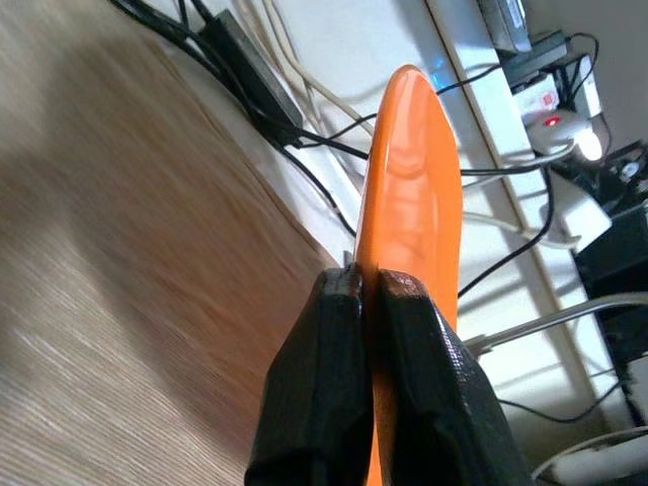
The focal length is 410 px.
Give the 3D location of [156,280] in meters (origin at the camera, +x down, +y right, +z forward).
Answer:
(0.015, -0.075, 0.177)

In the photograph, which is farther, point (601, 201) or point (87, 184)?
point (601, 201)

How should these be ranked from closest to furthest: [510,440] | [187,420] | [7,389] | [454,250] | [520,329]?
[510,440] → [7,389] → [187,420] → [454,250] → [520,329]

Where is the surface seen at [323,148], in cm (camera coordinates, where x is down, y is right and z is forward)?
(-12.0, -0.6, 49.8)

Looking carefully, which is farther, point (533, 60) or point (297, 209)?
point (533, 60)

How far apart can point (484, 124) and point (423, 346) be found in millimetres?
454

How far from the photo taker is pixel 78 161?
167mm

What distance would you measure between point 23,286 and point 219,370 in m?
0.088

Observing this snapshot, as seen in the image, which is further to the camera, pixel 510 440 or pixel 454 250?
pixel 454 250

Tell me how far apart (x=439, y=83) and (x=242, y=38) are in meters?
0.217

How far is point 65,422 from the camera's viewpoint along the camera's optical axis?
0.121 meters

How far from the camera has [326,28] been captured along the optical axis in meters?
0.423

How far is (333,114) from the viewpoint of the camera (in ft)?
1.512

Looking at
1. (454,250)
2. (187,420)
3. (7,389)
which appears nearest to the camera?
(7,389)

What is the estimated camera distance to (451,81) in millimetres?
448

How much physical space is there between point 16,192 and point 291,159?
325mm

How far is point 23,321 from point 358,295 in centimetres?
10.8

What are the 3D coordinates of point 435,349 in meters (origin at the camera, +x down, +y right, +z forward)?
(0.017, 0.018, 0.067)

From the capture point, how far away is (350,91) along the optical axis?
45.5cm

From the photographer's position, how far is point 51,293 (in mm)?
133

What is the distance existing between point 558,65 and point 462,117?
0.147 m

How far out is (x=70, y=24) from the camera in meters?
0.218

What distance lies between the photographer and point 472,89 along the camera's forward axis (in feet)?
1.446
